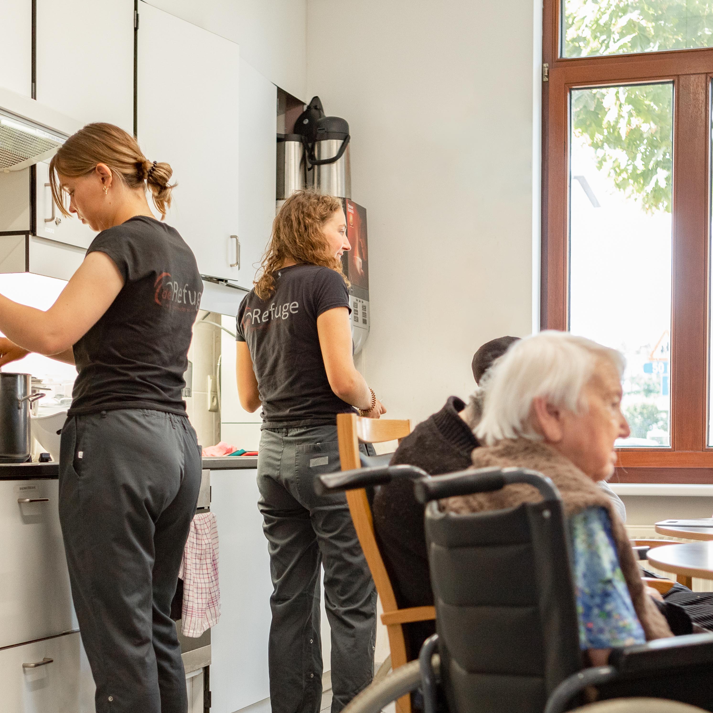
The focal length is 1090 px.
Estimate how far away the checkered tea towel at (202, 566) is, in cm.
279.7
